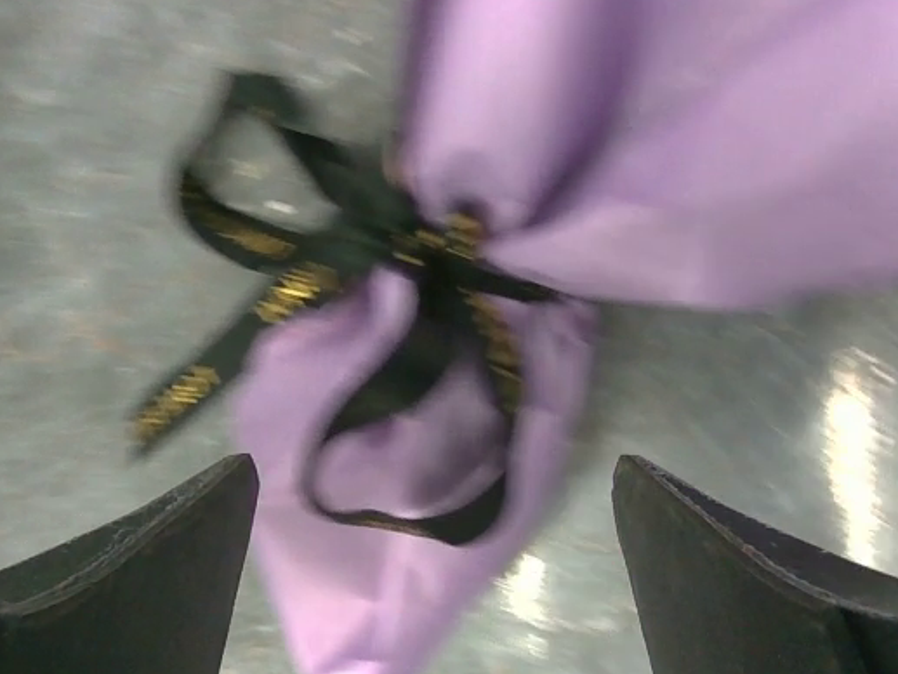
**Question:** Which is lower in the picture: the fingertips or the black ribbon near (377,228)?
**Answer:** the fingertips

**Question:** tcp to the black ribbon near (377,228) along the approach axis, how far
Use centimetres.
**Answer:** 7.4

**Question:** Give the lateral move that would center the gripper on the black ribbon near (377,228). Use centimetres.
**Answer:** left 1.5

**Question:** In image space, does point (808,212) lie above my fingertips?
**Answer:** yes

